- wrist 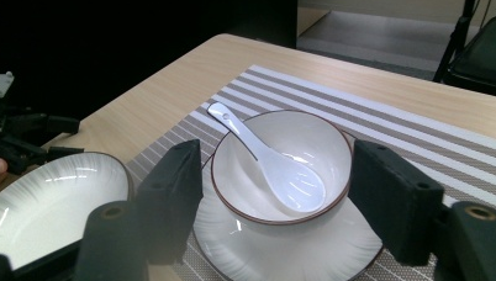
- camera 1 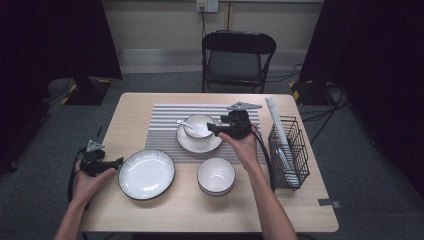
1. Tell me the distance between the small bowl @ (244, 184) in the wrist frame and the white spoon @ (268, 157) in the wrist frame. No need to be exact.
4cm
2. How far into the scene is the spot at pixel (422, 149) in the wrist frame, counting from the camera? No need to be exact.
28cm
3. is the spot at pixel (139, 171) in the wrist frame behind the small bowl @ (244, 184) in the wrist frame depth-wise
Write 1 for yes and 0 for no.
1
